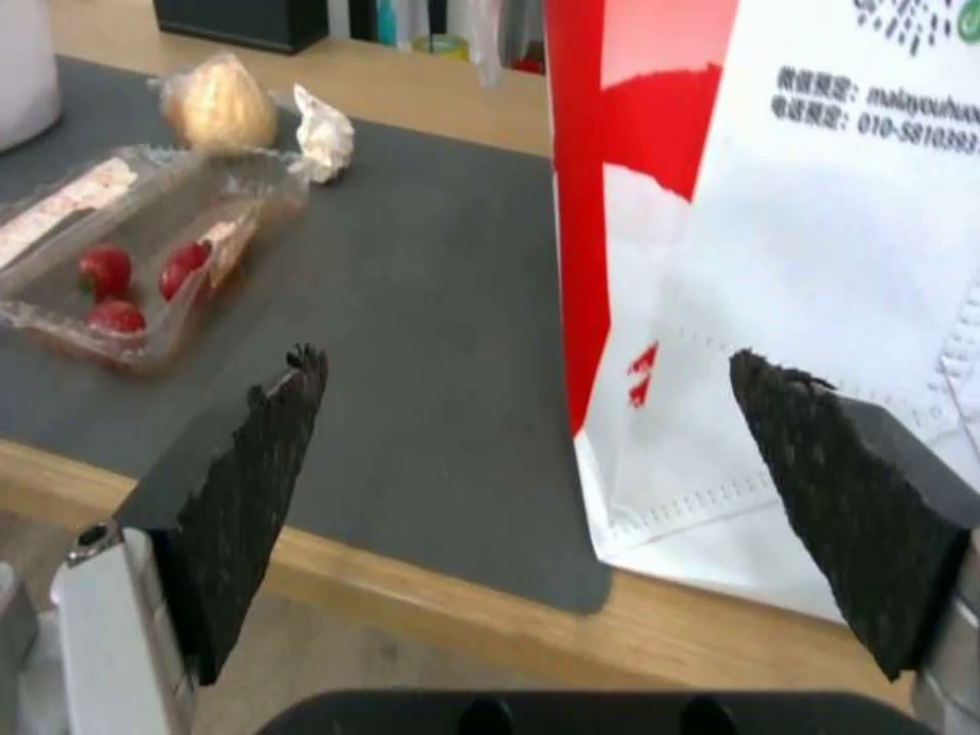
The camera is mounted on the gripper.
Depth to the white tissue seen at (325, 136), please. 453 millimeters
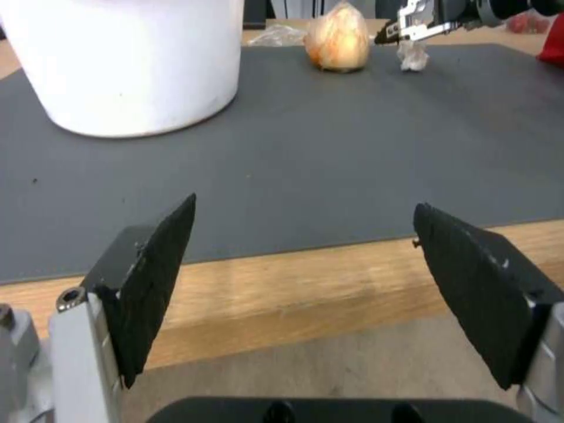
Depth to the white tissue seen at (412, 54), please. 386 millimeters
